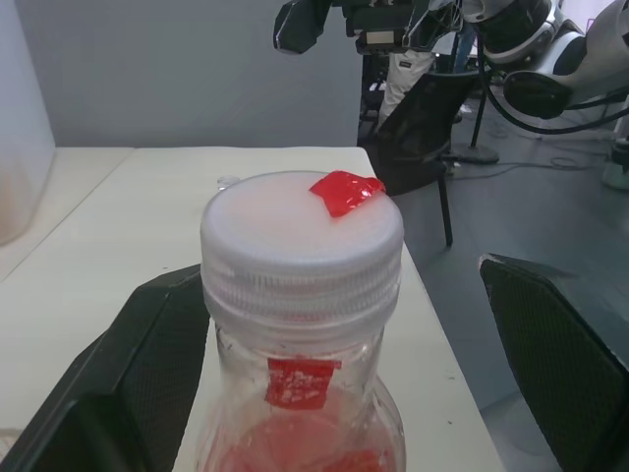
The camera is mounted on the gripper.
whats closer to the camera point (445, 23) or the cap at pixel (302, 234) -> cap at pixel (302, 234)
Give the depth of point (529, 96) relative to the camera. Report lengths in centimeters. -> 34.6
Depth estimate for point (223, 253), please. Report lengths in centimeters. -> 6.3
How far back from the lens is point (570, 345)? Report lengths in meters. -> 0.066
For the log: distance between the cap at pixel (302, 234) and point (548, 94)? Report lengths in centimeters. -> 36.4
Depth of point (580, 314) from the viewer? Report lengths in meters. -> 0.065
